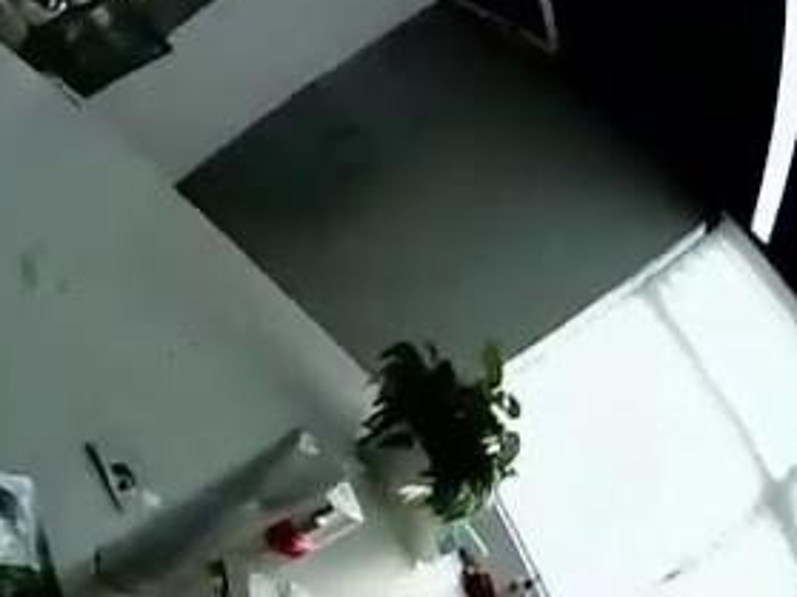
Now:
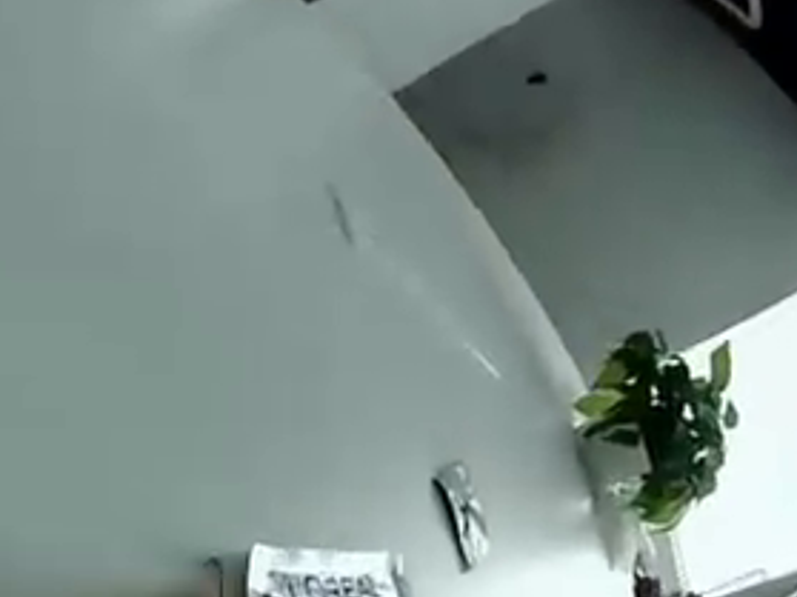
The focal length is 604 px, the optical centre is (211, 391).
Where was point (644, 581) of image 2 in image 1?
[476, 577]
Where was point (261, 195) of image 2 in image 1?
out of view
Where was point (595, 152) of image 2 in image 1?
[400, 196]
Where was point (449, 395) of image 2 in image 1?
[131, 395]
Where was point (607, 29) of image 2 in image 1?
[410, 78]
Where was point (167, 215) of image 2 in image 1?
out of view
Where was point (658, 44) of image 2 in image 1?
[461, 84]
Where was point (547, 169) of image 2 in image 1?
[354, 219]
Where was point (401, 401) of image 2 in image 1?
[61, 392]
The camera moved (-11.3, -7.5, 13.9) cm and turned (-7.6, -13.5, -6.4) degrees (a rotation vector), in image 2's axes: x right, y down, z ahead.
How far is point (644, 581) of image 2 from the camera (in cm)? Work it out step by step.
In image 1: (476, 577)
Lens distortion: too large to triangulate
Depth by eye ≈ 121.5 cm
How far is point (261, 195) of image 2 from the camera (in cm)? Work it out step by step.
In image 1: out of view, so can't triangulate
Depth by eye ≈ 31.0 cm
